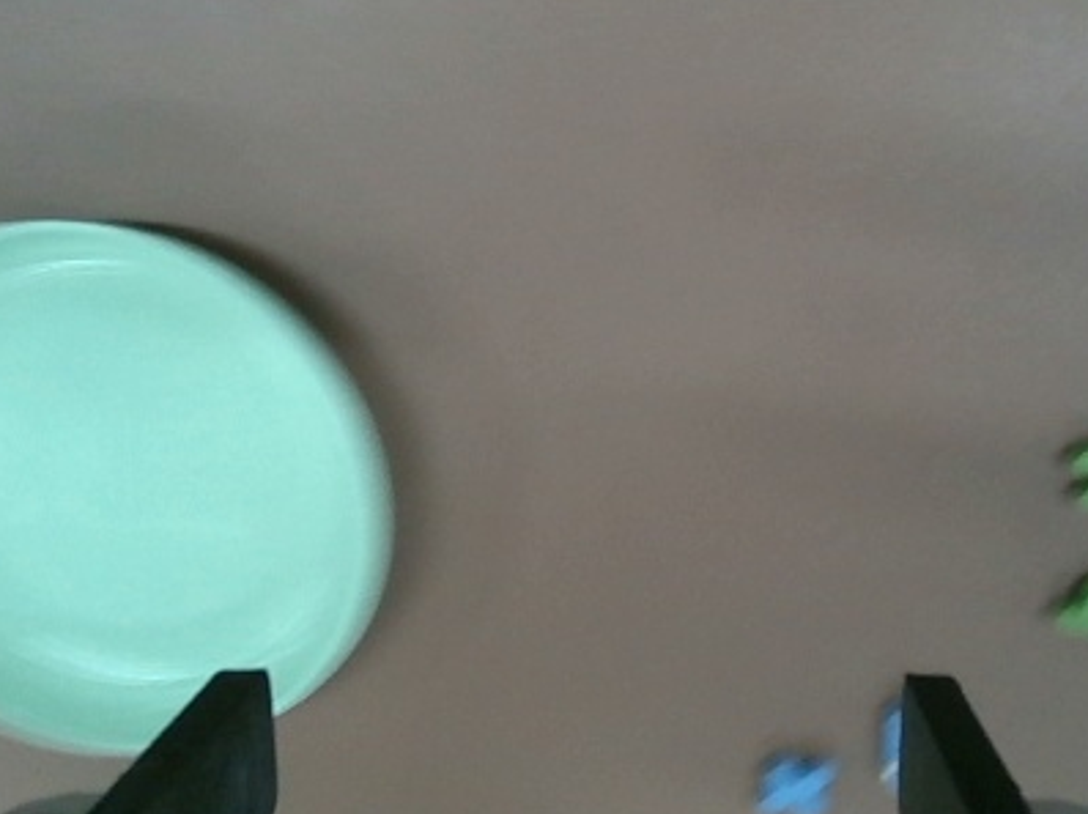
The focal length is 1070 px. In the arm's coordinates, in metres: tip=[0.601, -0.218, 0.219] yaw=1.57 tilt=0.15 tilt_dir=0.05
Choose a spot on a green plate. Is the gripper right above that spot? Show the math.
Green plate: at (91, 478)
Where the gripper would land: (618, 359)
Gap right in the picture ≈ -0.196 m
Gap up in the picture ≈ -0.040 m
Picture right, in the arm's axes = (cos(yaw), sin(yaw)) = (cos(1.57), sin(1.57)) = (0.001, 1.000)
Picture up, in the arm's axes = (-sin(yaw), cos(yaw)) = (-1.000, 0.001)
Move = gap right · picture right + gap up · picture up = -0.196 · (0.001, 1.000) + (-0.040) · (-1.000, 0.001) = (0.040, -0.196) m
Goal = tip + move = (0.601, -0.218) + (0.040, -0.196) = (0.641, -0.414) m
Length of the move = √(0.040² + (-0.196)²) = 0.200 m
Lined up (within 0.02 m)? 0.200 ≥ 0.02, so no
